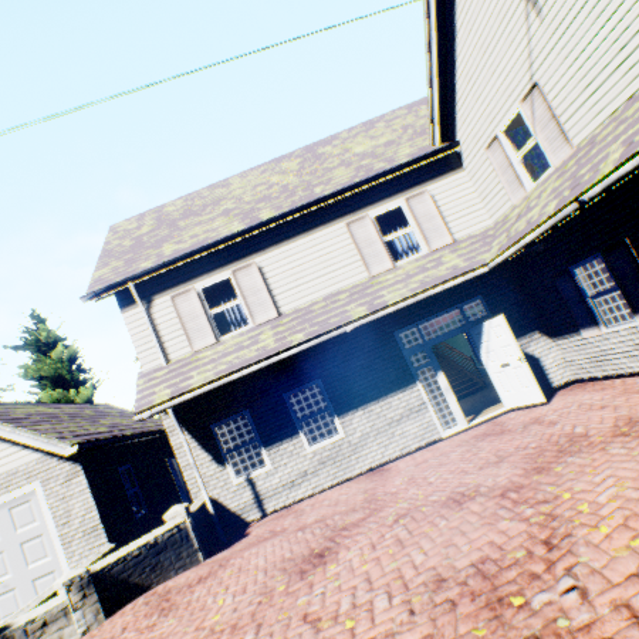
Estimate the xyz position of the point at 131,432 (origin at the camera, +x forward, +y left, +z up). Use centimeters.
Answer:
(1464, 636, -382)

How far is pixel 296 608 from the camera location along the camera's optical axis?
4.57 metres

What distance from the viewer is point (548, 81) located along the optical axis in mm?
9212

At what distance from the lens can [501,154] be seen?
36.9 ft

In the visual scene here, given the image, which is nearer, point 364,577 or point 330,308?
point 364,577

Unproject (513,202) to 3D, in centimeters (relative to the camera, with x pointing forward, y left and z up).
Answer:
(1152, -460, 277)

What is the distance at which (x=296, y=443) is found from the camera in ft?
37.1

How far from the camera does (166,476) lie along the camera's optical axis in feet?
55.0

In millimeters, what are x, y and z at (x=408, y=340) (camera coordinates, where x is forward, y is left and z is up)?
(22233, -4185, -1051)

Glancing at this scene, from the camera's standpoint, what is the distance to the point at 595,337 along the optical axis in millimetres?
10664

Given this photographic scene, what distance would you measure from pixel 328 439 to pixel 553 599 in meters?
8.38

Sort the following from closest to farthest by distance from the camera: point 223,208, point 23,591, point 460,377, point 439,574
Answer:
point 439,574, point 23,591, point 223,208, point 460,377

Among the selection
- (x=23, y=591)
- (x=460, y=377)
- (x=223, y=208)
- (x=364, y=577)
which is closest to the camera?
(x=364, y=577)

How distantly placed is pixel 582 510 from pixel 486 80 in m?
9.61

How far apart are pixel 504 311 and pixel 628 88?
18.5 feet

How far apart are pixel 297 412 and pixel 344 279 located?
12.2ft

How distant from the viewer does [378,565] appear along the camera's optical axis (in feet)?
16.0

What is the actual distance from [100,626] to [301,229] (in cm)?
972

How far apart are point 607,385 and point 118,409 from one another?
1861 centimetres

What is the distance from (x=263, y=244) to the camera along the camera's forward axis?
12.3 metres

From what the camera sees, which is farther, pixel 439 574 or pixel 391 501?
pixel 391 501

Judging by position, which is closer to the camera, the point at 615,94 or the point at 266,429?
the point at 615,94

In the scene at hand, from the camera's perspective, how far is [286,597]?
494 cm
